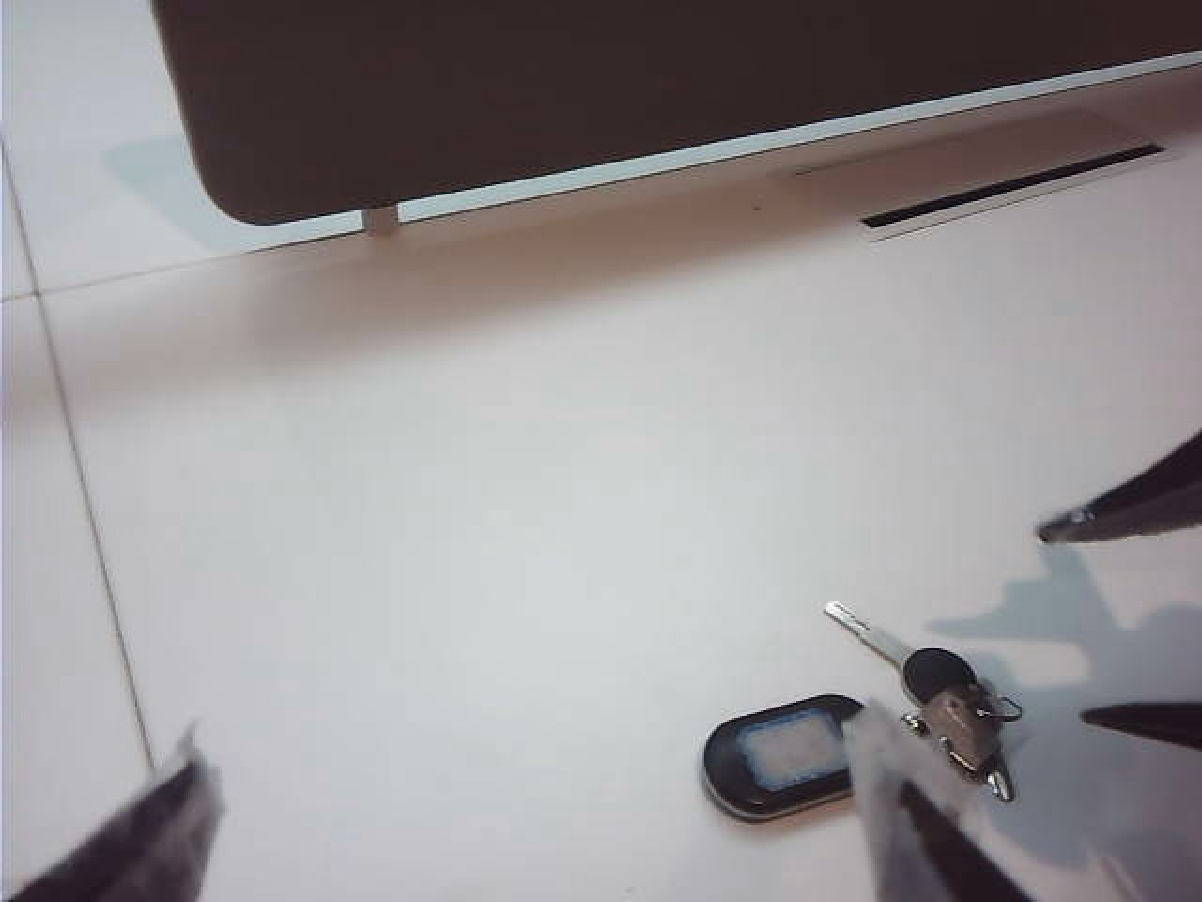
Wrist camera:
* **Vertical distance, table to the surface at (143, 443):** 0.0 inches
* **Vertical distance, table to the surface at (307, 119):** 3.3 inches
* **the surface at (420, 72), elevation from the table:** 4.1 inches
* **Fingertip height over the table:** 7.8 inches
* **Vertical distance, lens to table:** 11.5 inches
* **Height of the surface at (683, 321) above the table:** 0.0 inches
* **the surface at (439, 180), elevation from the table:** 1.4 inches
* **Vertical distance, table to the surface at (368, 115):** 3.3 inches
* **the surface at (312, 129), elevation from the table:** 3.1 inches
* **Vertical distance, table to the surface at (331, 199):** 1.3 inches
